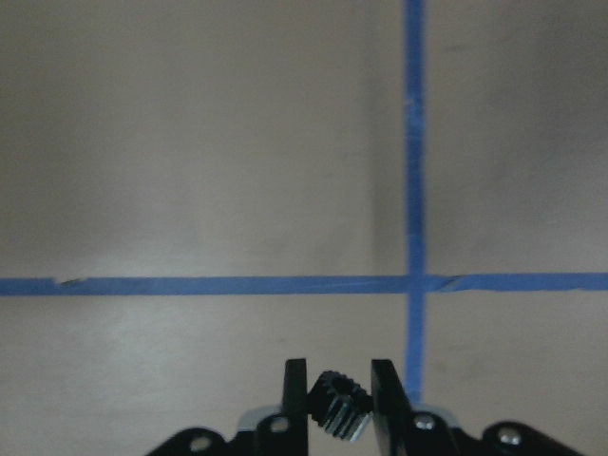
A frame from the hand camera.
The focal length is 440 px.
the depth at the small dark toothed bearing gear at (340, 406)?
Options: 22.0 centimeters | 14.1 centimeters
14.1 centimeters
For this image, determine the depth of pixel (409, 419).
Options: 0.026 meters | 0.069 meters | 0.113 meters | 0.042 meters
0.113 meters
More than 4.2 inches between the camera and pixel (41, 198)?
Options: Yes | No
Yes
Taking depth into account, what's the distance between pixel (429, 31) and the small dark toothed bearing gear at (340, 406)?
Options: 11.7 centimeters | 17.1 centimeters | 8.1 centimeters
17.1 centimeters
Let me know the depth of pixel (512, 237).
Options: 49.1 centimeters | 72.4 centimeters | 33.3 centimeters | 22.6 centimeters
22.6 centimeters
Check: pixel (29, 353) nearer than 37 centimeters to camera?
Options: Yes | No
Yes
